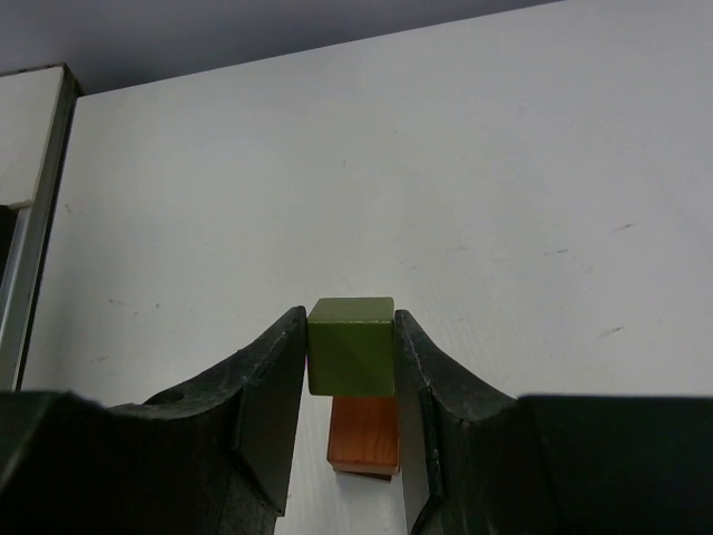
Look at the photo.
> Point x=521, y=381 is it farther from camera than point x=57, y=243? (yes/no)
No
> what is distance of point x=81, y=52 to the camera
Round it.
47 cm
> How much distance separates the camera from point x=85, y=52? Round it.
47 cm
> In this photo, does point x=576, y=347 lie less than 10 cm from the point the shot was taken from? (yes/no)
No
> Distance from camera to point x=337, y=114: does it exceed 68 cm? (yes/no)
No
> depth from camera for point x=281, y=460
Round it.
11 cm
